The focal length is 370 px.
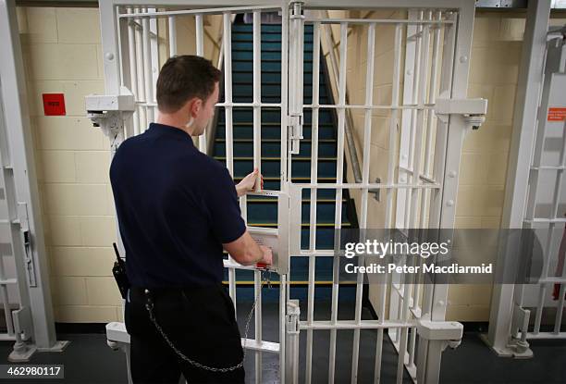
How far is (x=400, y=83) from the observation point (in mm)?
2408

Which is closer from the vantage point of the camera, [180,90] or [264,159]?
[180,90]

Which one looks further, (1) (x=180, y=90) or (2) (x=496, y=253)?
(2) (x=496, y=253)

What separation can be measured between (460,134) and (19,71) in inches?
99.0

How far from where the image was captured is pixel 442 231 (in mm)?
1723

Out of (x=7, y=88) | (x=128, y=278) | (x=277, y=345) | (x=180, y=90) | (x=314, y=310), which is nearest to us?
(x=180, y=90)

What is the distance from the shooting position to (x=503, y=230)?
252 centimetres

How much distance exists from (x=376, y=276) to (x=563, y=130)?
1.52 metres

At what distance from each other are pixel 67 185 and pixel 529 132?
10.0ft

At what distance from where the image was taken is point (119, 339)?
1.74 metres

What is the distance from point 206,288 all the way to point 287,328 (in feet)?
2.06

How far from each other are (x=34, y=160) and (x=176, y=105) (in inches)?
70.2

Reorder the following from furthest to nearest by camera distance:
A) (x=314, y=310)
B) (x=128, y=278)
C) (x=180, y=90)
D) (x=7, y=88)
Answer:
(x=314, y=310) > (x=7, y=88) > (x=128, y=278) > (x=180, y=90)

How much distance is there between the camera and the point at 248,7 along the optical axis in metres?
1.52

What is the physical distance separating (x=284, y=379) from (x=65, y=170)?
6.44 ft

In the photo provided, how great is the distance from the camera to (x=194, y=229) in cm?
121

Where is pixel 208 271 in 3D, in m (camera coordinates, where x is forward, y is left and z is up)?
(1.29, 0.26, -0.28)

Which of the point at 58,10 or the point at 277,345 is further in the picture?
the point at 58,10

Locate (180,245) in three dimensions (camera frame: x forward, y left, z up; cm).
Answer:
(121, 33, -17)

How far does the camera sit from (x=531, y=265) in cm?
253

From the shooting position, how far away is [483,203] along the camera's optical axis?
2578 millimetres

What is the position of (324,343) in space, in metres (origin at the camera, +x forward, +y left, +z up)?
(2.60, -0.29, -1.06)

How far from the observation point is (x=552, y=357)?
8.22 feet
